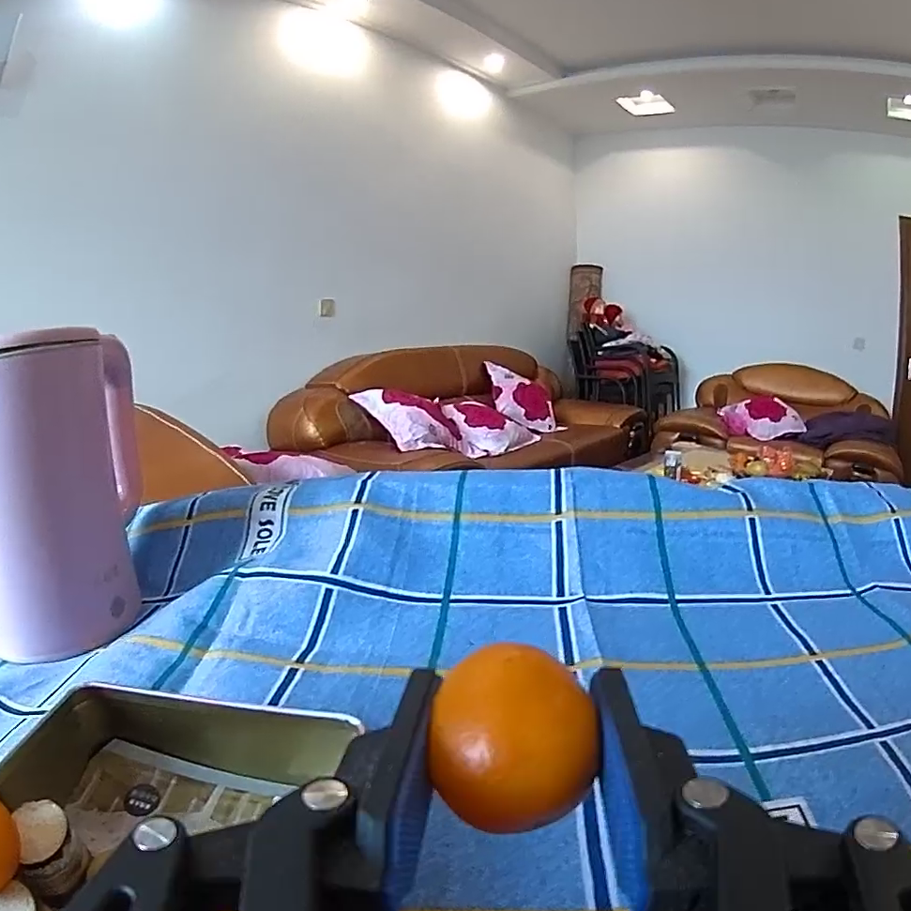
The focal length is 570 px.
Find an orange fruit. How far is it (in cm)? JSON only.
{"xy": [513, 730], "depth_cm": 9.5}
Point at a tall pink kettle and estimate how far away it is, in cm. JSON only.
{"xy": [44, 408], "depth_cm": 25.7}
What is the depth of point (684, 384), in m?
4.131
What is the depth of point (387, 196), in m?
2.658
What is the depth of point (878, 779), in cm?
21.1
